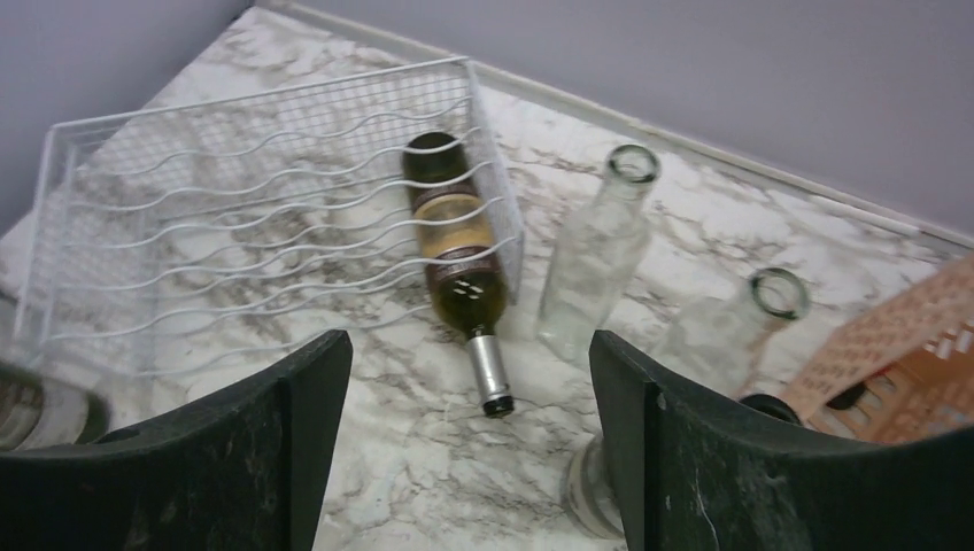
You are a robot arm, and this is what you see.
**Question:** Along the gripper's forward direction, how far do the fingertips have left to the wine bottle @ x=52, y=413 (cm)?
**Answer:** ~8.9 cm.

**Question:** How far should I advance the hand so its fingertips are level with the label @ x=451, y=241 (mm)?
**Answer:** ~239 mm.

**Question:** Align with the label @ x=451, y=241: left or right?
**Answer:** Left.

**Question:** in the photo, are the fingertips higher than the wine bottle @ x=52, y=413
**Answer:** Yes.

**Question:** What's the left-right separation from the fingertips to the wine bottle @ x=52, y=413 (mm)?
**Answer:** 343 mm left.

